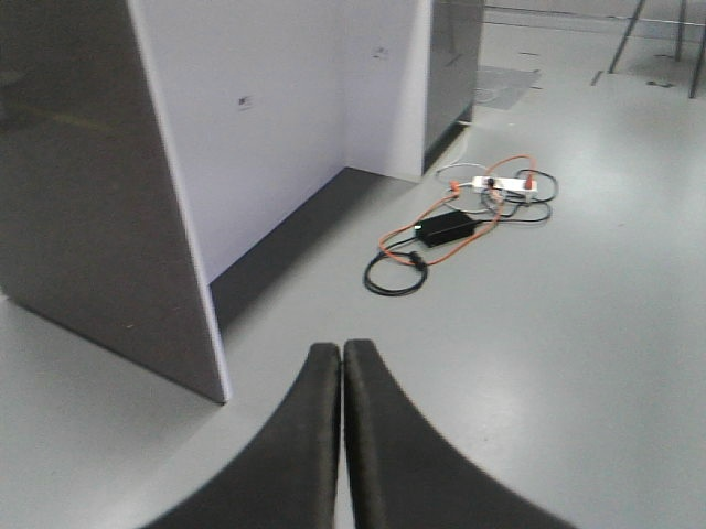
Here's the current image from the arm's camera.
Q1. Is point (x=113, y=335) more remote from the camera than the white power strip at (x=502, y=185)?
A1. no

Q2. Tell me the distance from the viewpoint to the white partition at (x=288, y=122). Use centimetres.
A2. It's about 170.7cm away.

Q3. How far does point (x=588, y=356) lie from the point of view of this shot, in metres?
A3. 1.306m.

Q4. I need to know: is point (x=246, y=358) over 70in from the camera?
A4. no

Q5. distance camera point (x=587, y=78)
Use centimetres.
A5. 291.9cm from the camera.

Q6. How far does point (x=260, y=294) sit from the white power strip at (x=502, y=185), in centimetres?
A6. Somewhere around 97.1cm.

